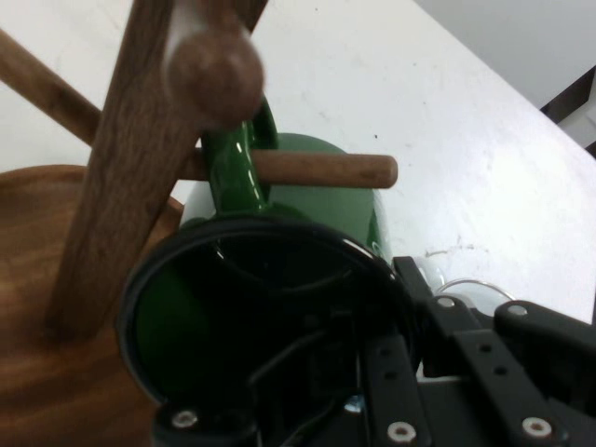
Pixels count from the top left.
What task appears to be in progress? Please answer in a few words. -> Handling a mug at a mug tree
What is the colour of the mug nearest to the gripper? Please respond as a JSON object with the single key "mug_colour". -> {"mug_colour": "green"}
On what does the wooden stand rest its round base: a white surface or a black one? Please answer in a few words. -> On a white surface
How far does the mug tree at 122,186 sit from point 463,325? -> 0.095 meters
I'd like the distance from the camera to the mug tree at 122,186. -> 0.152 meters
Determine whether point 14,314 is positioned farther from the camera than point 463,325. -> yes
Point 344,40 — depth? -> 0.460 meters
